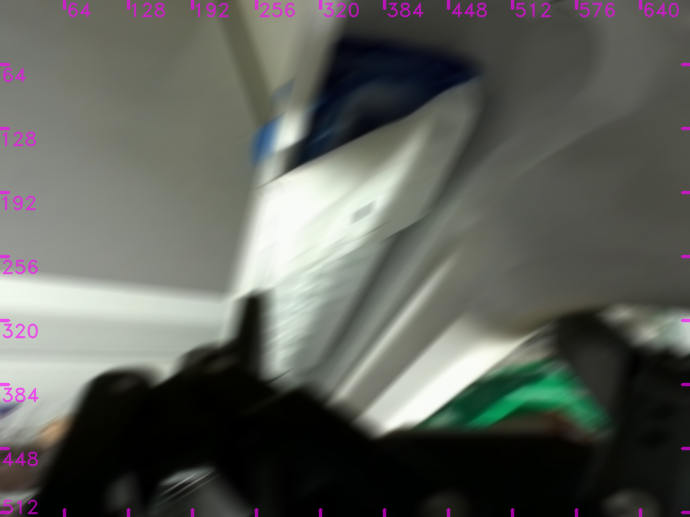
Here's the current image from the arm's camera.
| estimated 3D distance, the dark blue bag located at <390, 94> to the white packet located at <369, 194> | 0.061 metres. |
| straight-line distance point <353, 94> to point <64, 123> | 0.572 metres. |
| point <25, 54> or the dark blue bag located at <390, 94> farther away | Point <25, 54>. |
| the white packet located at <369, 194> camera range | 0.333 metres. |
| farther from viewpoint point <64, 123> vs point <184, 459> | Point <64, 123>. |
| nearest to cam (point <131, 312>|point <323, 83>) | Point <323, 83>. |
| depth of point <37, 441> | 0.744 metres. |
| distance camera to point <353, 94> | 0.303 metres. |
